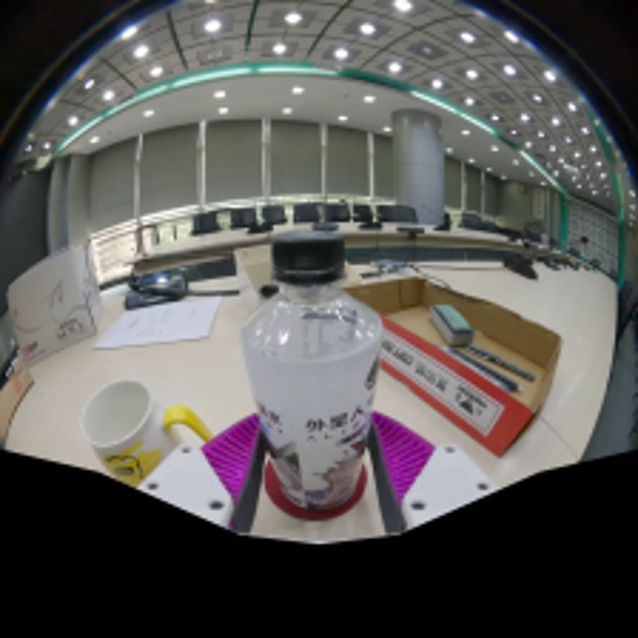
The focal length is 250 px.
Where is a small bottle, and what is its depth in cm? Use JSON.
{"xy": [311, 351], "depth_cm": 9.1}
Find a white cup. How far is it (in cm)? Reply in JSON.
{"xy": [123, 422], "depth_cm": 14.7}
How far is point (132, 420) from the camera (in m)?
0.153
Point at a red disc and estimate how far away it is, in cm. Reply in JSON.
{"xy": [272, 482], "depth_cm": 17.6}
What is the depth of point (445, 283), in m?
0.663
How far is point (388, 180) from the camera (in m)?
5.747
